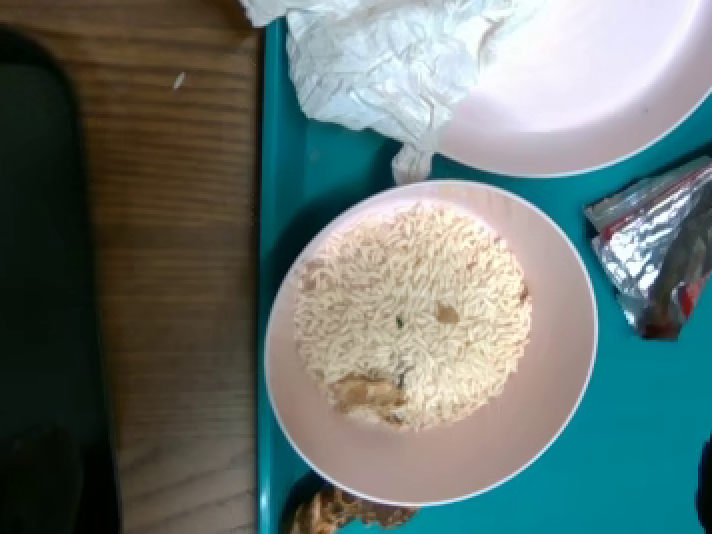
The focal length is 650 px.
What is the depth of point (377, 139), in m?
0.254
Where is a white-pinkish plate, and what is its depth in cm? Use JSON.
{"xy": [611, 69], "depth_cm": 26.4}
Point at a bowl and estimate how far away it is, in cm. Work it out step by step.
Location: (437, 465)
Endpoints: (310, 463), (550, 223)
Apparent size = √((550 − 310)² + (463 − 223)²) = 339 px
Actual size ≈ 11.9 cm
Distance from the camera = focal length × actual size ÷ apparent size = 650 × 11.9 ÷ 339 = 22.8 cm
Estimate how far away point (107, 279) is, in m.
0.244
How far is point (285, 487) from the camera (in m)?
0.266
